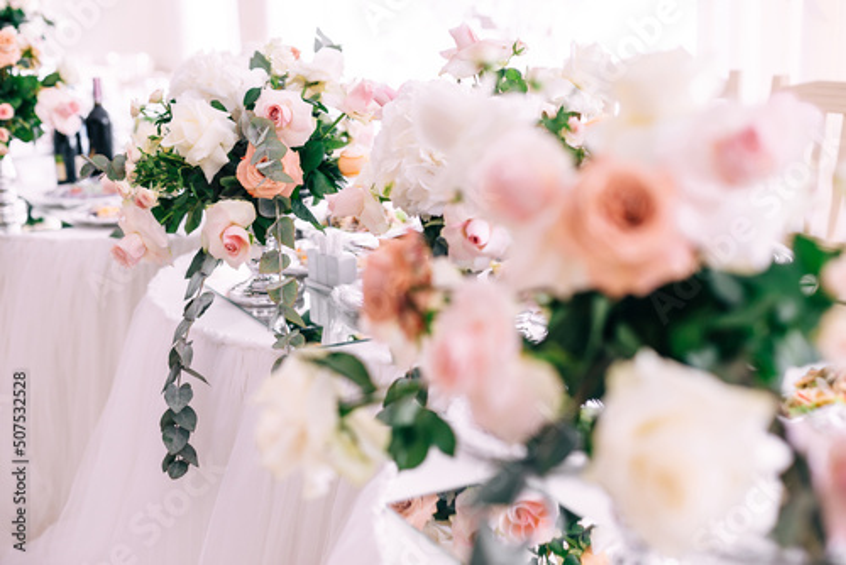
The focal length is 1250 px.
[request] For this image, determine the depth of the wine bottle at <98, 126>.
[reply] approximately 313.1 cm
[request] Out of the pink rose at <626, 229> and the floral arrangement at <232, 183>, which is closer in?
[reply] the pink rose
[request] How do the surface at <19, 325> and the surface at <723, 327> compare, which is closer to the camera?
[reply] the surface at <723, 327>
